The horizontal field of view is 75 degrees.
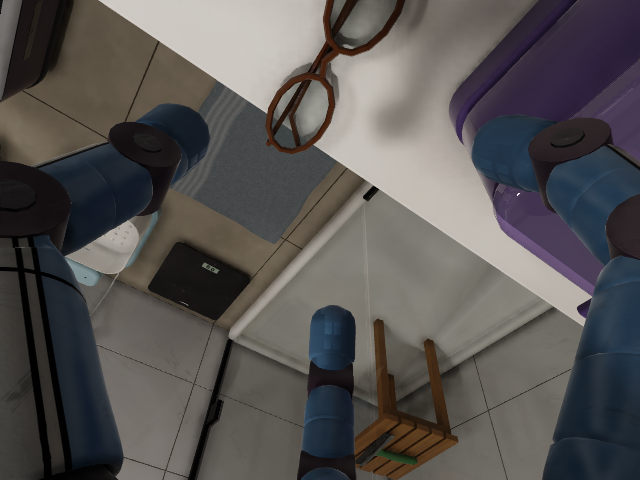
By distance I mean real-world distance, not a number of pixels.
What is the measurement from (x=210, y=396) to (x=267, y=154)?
2.994 ft

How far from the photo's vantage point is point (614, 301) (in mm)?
61

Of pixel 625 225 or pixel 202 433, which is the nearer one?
pixel 625 225

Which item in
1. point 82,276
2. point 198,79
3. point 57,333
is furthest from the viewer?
point 82,276

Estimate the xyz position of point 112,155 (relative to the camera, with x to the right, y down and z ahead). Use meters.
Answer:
(-0.043, -0.018, 0.087)

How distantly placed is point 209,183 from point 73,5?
0.550 metres

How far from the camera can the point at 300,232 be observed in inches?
55.30

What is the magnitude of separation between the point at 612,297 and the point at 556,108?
0.128m

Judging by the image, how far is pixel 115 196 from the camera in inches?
3.31

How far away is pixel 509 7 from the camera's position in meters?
0.221

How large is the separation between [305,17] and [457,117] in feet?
0.332

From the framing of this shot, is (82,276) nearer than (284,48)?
No

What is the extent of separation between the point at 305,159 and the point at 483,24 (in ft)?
3.334

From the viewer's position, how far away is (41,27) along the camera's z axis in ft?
2.992

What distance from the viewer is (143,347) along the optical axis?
58.68 inches

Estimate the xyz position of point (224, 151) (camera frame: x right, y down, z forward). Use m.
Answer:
(-0.282, -0.261, 1.226)

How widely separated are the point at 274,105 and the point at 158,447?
138.2 centimetres

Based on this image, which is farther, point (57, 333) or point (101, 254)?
point (101, 254)

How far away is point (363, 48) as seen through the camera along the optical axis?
22.5cm

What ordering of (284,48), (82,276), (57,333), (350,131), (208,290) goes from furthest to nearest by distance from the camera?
(208,290), (82,276), (350,131), (284,48), (57,333)

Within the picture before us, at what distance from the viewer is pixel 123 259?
1.400 m

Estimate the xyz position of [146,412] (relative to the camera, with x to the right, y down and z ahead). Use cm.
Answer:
(-56.7, 56.4, 135.7)

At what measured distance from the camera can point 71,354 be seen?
0.056 meters
